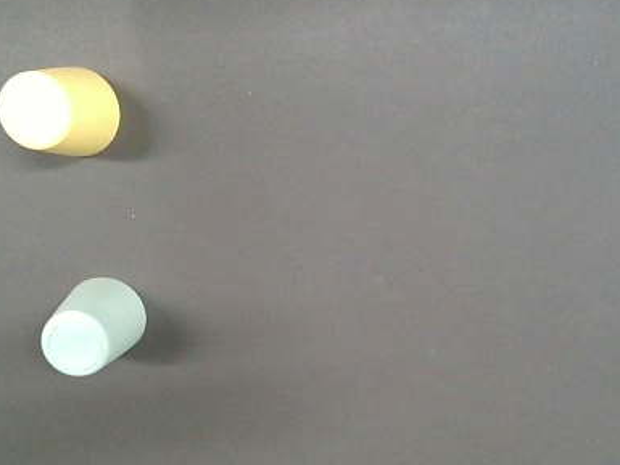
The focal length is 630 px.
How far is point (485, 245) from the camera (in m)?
0.568
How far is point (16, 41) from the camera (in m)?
0.528
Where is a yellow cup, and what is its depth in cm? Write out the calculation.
Pixel: (62, 111)
Endpoints: (58, 68), (58, 153)
Apparent size = 153 − 68 = 85 px
True size ≈ 6.5 cm
Distance = focal length × true size / apparent size = 630 × 6.5 / 85 = 48.2 cm
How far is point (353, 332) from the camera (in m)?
0.590
